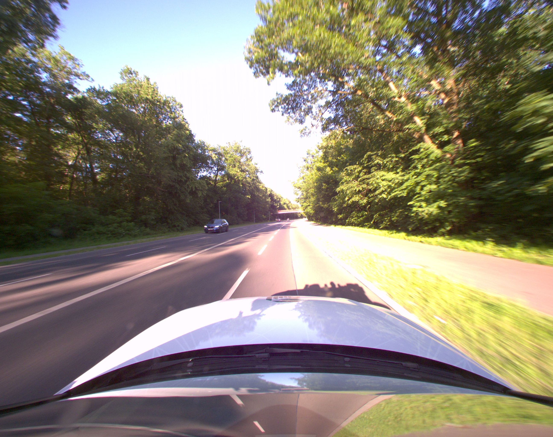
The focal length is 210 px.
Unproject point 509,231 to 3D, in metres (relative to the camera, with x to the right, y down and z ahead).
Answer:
(8.84, 0.54, 7.98)

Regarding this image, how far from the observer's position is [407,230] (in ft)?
46.6

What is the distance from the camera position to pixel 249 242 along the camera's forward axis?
13227mm

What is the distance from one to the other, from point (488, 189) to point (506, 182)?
0.53 metres

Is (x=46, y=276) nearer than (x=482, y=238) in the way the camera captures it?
Yes

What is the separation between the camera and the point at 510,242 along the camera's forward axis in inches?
292

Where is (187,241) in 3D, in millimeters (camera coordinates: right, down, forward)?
(-6503, 1701, 14463)

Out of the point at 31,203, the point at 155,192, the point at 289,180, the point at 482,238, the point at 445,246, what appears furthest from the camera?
the point at 289,180

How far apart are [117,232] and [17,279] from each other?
15.2 meters

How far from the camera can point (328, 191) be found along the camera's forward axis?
26.7 metres

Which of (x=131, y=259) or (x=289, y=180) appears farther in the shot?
(x=289, y=180)

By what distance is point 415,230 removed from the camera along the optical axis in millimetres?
12622

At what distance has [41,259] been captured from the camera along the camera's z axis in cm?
890

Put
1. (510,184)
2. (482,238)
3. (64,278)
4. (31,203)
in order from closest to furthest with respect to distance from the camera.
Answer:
(64,278)
(510,184)
(482,238)
(31,203)

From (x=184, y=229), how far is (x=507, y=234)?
3178 cm

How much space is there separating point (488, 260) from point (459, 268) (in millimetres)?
1643

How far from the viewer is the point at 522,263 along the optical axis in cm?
575

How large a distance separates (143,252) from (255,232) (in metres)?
13.9

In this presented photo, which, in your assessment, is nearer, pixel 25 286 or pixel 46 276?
pixel 25 286

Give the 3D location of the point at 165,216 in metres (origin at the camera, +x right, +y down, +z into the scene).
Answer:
(-15.57, -0.05, 28.08)

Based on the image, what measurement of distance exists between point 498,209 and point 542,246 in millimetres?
3097

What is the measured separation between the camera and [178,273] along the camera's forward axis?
5.95m

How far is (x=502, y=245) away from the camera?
7.46 meters
